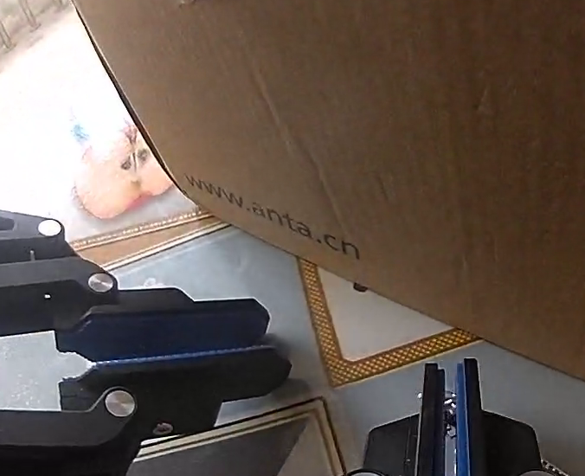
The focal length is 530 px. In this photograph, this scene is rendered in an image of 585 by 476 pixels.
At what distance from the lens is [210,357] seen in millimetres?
132

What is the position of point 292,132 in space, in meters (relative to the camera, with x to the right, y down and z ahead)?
(0.000, -0.022, 0.113)

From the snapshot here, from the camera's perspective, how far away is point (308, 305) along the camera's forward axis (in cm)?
16.1

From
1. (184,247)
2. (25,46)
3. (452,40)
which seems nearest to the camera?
(452,40)

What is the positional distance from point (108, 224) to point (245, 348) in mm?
110

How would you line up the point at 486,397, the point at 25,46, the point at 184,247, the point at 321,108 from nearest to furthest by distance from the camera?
the point at 321,108
the point at 486,397
the point at 184,247
the point at 25,46

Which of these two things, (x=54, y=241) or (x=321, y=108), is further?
(x=54, y=241)

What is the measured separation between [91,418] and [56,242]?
59 mm

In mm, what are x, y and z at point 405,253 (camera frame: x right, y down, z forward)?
(26, 4, 122)

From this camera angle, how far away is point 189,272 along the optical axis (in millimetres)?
186

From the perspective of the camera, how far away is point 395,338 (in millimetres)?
144

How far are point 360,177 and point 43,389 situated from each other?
0.14 meters

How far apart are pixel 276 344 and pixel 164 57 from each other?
8.6 cm

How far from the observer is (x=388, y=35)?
2.85 inches

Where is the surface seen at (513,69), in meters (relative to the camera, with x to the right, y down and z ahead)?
(0.027, -0.022, 0.062)

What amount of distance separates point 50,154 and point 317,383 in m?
0.21

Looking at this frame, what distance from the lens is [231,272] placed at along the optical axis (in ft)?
0.59

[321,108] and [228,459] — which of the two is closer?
[321,108]

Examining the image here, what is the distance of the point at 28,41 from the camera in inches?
78.07

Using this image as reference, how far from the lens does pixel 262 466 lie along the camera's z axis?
0.13m

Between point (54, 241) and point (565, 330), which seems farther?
point (54, 241)

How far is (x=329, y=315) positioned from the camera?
0.513 feet

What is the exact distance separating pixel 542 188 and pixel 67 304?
0.12 metres
